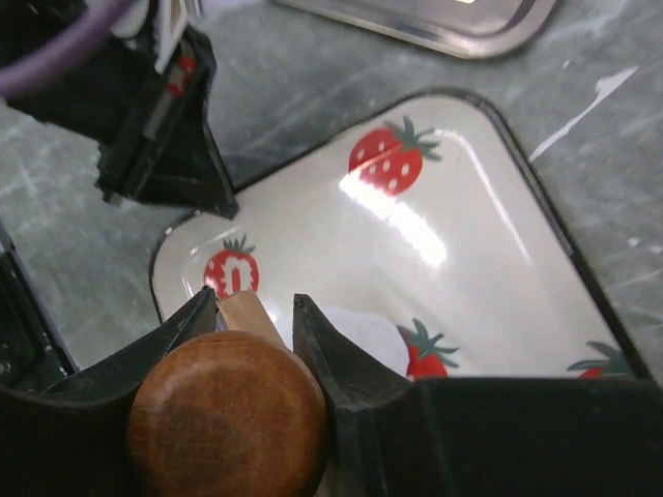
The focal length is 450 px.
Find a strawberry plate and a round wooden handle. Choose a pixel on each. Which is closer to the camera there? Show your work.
Strawberry plate: pixel (403, 227), depth ≈ 29.0 cm
Round wooden handle: pixel (227, 421), depth ≈ 7.4 cm
Comparison: 7.4 < 29.0
Closer: round wooden handle
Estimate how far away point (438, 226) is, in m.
0.28
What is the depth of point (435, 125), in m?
0.28
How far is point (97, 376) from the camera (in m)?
0.08
